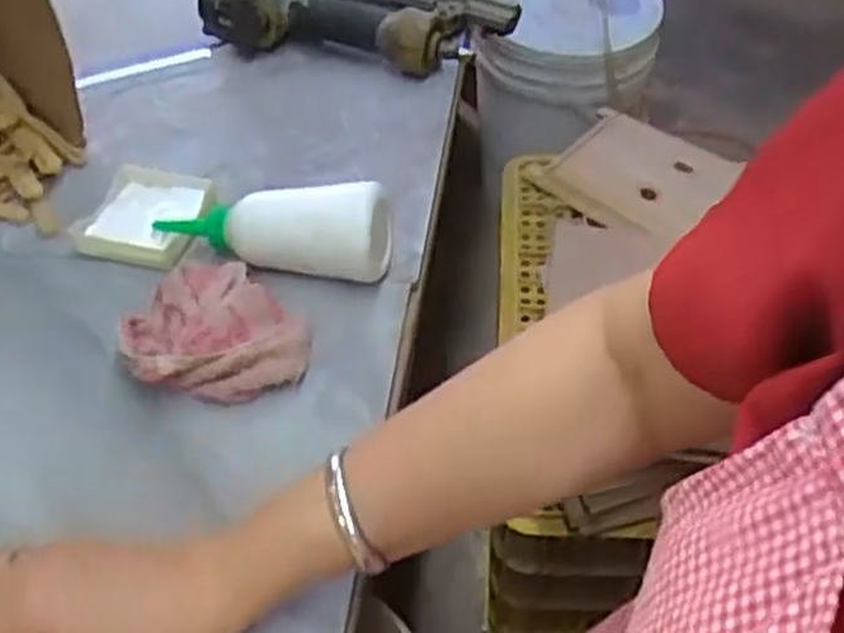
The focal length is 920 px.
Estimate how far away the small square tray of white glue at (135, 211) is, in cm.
63.4
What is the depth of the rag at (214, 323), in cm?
56.8
